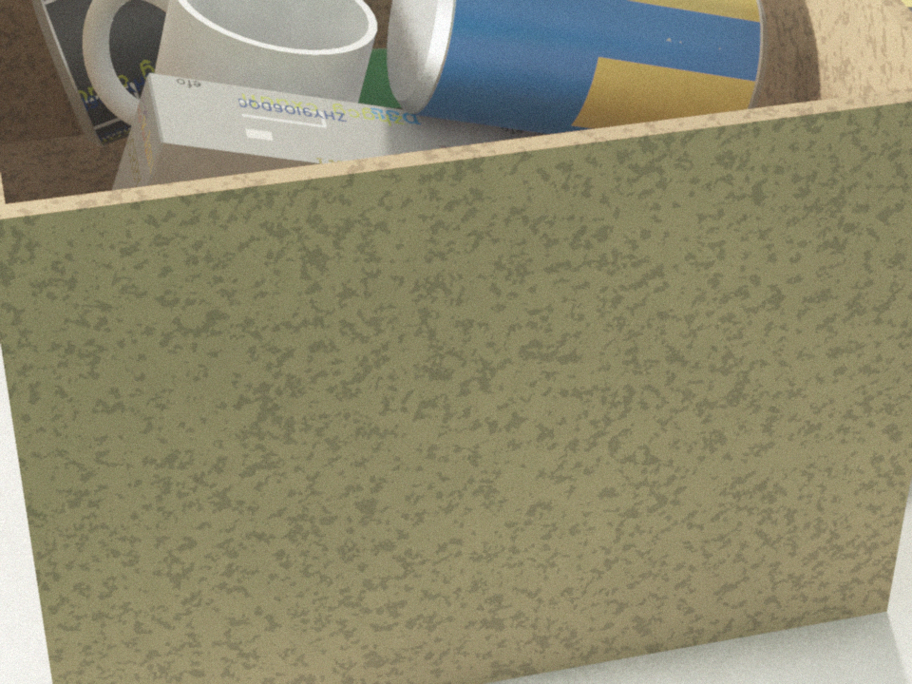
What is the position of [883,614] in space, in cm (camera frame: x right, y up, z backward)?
(15.7, -10.0, -78.8)

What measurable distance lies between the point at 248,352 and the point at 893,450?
235mm

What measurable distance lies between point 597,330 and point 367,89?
32.5cm

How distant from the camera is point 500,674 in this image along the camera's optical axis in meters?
0.76

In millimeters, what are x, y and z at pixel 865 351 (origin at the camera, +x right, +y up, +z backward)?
(135, -3, -708)

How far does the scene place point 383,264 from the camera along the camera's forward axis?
63.9 centimetres

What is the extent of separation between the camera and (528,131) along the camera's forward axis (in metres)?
0.77

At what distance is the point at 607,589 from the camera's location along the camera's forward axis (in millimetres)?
746

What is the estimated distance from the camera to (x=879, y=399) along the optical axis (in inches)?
28.47

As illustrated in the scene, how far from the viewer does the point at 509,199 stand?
0.64 m

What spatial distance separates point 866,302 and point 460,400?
13.6 cm

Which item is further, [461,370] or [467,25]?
[467,25]

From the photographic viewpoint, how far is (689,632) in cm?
76.9

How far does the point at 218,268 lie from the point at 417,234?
0.06 metres

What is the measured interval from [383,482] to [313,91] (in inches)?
6.21

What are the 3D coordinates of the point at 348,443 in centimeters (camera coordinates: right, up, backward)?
(-3.4, -3.2, -67.7)

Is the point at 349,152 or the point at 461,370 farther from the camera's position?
the point at 349,152

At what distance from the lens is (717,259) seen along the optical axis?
26.36 inches

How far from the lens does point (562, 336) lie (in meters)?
0.67

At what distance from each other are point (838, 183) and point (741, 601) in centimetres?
17.6
